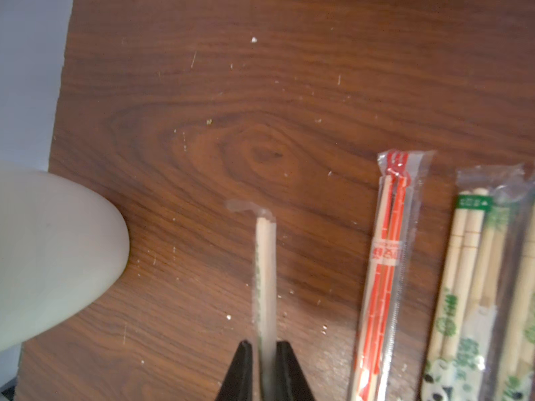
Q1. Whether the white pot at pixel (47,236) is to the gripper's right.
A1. No

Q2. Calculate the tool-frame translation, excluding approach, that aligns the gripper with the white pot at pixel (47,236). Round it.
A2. 10 centimetres left; 3 centimetres up

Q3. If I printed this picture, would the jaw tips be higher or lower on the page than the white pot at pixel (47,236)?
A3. Lower

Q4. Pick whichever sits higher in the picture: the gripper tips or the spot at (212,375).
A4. The gripper tips

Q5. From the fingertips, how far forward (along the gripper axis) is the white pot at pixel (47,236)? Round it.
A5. 3 centimetres

